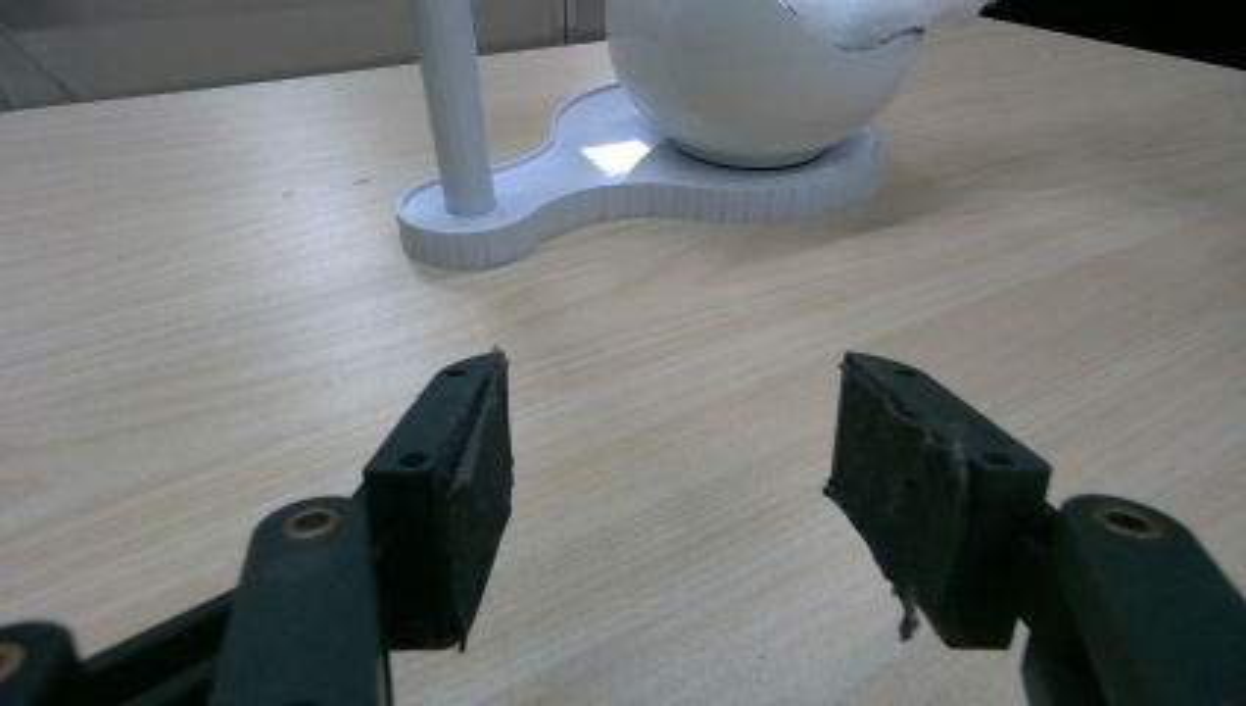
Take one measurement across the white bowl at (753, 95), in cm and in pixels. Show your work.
Real size ≈ 11.3 cm
Edges: (621, 83), (900, 83)
Apparent size = 900 - 621 = 279 px
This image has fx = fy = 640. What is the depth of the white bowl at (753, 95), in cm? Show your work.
Distance = focal length * real size / apparent size = 640 * 11.3 / 279 = 25.9 cm
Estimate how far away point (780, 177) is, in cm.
27.2
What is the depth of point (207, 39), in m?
1.235
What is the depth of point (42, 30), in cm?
112.8
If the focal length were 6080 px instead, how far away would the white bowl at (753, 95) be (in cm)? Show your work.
Distance = focal length * real size / apparent size = 6080 * 11.3 / 279 = 246.3 cm
